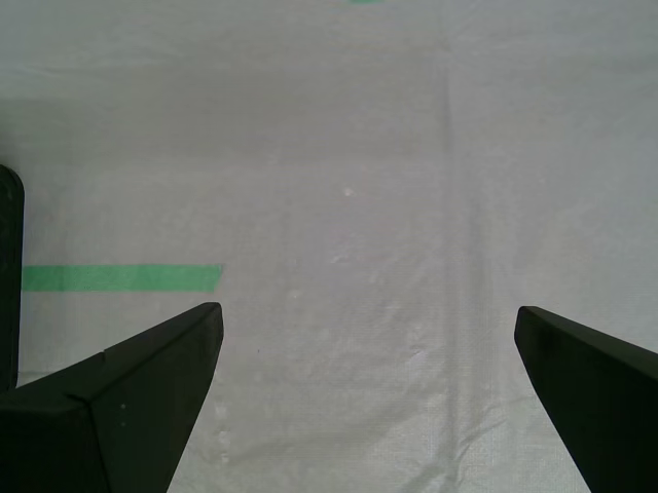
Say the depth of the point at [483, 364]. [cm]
28.3 cm.
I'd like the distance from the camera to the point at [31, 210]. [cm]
28.9 cm.
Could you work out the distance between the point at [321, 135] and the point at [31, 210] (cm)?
22.1 cm.
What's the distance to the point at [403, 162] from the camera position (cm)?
28.5 cm.
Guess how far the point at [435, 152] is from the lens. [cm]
28.5 cm.
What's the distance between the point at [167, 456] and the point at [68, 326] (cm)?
26.3 cm.
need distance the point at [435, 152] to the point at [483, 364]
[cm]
15.6 cm.
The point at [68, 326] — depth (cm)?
28.5 cm.
